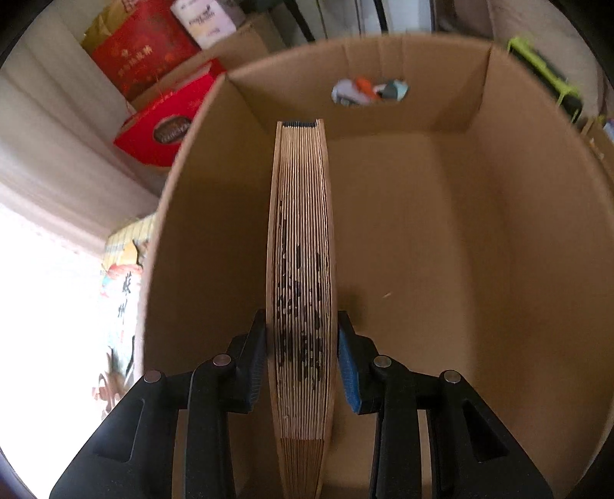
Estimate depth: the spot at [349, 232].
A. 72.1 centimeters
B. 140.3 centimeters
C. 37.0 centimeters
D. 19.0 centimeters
D
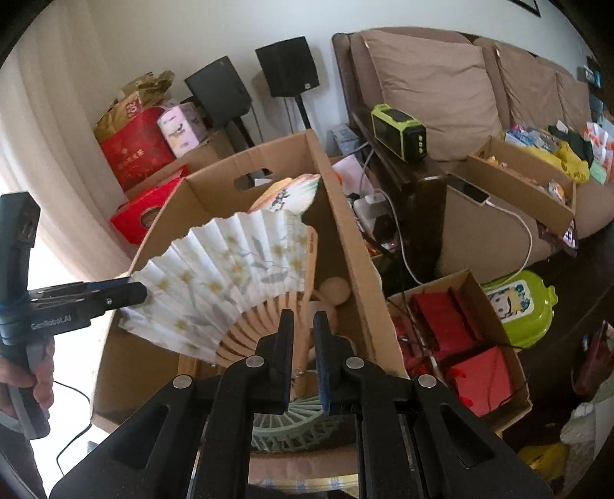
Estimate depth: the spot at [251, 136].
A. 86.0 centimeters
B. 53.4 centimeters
A
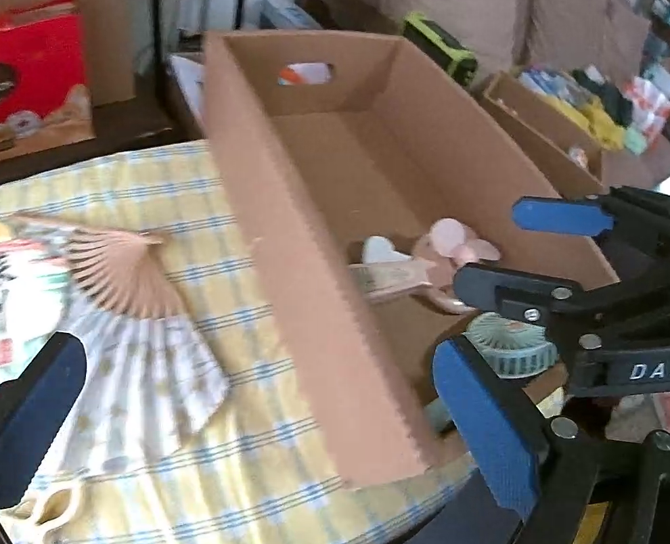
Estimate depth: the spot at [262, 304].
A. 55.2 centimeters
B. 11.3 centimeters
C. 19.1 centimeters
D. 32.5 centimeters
D
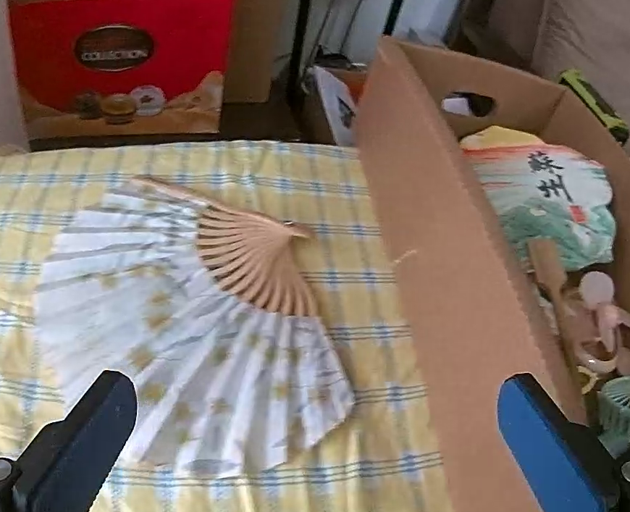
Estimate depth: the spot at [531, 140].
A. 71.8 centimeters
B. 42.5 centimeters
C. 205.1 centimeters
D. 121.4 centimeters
B
